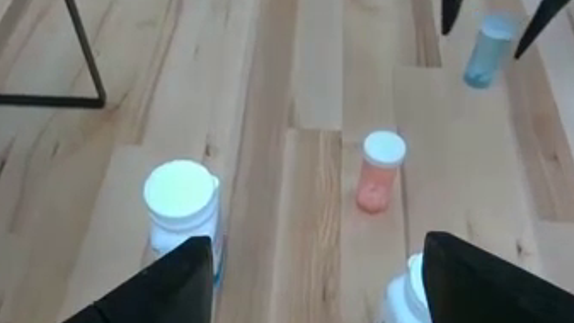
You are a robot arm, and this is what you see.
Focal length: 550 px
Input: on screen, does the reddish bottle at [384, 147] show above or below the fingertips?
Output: Above.
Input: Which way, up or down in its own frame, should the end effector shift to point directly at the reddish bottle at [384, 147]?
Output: Down.
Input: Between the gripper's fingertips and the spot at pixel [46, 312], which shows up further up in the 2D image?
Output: The gripper's fingertips.
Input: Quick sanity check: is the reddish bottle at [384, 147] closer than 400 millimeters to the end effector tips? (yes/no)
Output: Yes.
